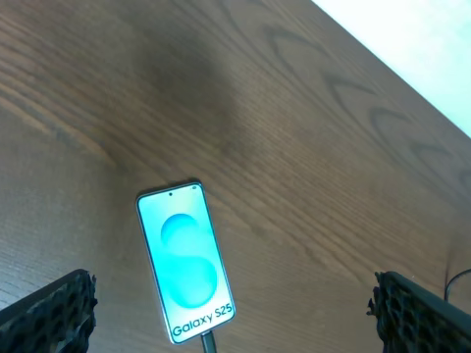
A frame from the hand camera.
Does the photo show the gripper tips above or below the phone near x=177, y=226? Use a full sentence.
The gripper tips appear below the phone near x=177, y=226 in the photo.
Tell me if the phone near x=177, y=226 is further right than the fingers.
No
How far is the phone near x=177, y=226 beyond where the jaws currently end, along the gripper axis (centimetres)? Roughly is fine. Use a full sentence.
Only counting the approach direction, the phone near x=177, y=226 is forward of the fingertip plane by 19 centimeters.
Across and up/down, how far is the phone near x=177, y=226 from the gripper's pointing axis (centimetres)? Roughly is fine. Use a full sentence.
The alignment correction needed for the phone near x=177, y=226 in gripper coordinates is 6 centimeters left and 11 centimeters down.
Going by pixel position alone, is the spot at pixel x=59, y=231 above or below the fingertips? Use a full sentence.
In the photo, the spot at pixel x=59, y=231 is above the fingertips.
